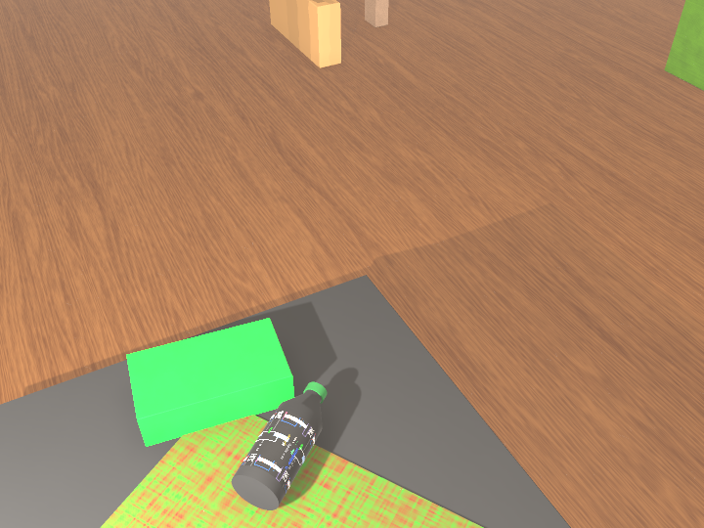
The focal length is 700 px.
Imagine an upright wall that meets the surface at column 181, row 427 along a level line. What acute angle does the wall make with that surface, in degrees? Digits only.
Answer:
0
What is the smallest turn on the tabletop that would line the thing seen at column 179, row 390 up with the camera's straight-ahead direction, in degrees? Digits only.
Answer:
70
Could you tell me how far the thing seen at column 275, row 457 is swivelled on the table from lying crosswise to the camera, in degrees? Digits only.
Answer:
66
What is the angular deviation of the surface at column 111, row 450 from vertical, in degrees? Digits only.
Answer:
90
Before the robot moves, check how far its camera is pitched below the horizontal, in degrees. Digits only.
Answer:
41
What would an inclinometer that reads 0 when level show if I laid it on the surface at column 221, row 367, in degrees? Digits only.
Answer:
0
